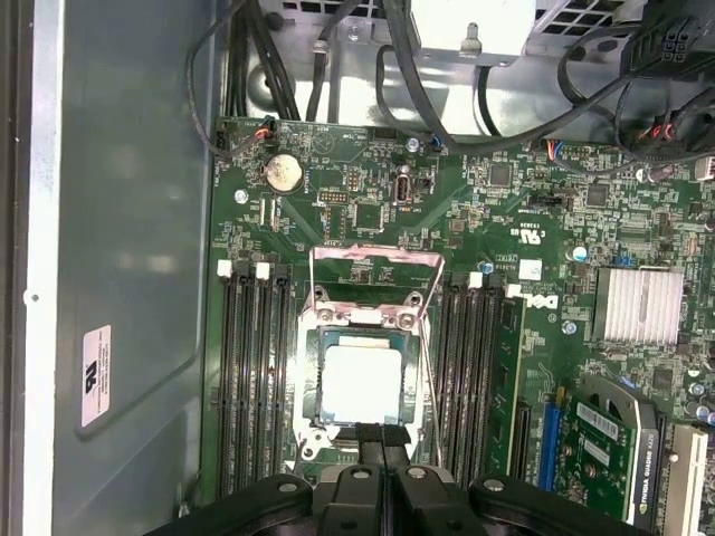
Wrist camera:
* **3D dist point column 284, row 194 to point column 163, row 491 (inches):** 7
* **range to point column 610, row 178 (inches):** 10
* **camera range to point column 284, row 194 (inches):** 10
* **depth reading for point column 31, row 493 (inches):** 4
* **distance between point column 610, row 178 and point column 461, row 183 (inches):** 4
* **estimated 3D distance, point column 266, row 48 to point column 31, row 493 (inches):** 9
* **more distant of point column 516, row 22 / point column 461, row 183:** point column 461, row 183
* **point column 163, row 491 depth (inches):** 9
